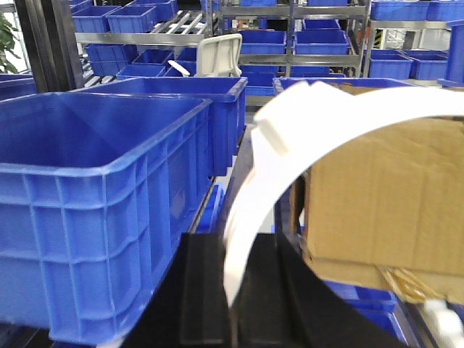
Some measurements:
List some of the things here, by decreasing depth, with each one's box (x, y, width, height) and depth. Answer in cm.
blue plastic bin: [79, 77, 167, 99], 69.8 cm
cardboard box: [304, 119, 160, 184], 36.0 cm
blue plastic bin: [0, 93, 210, 252], 27.4 cm

